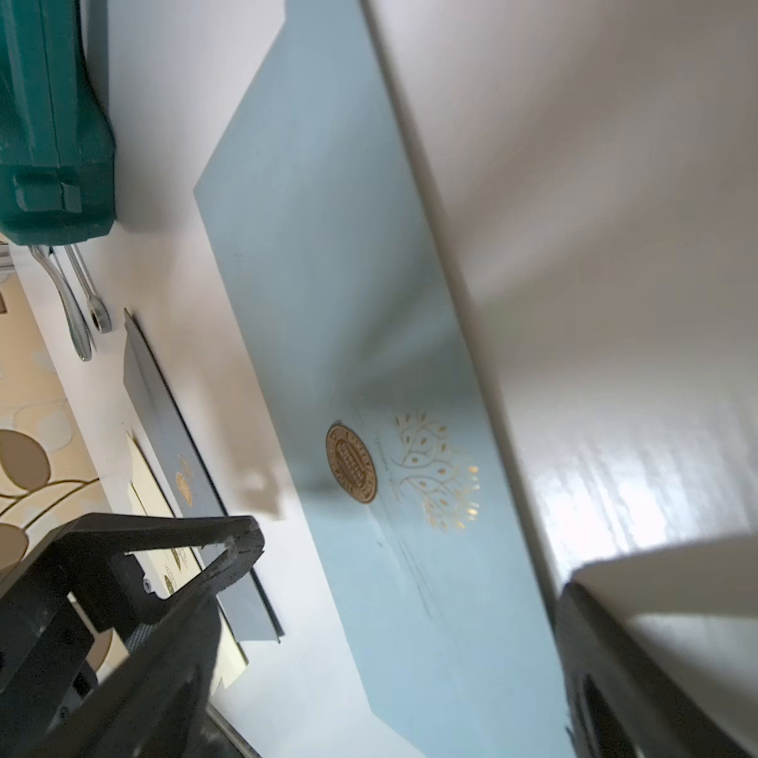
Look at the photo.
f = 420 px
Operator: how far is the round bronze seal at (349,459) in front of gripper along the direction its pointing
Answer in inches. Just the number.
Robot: 2.2
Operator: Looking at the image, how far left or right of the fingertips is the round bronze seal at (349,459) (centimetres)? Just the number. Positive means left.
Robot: +1.2
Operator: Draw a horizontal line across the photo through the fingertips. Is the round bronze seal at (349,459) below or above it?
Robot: above
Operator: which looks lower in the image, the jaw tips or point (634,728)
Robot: point (634,728)
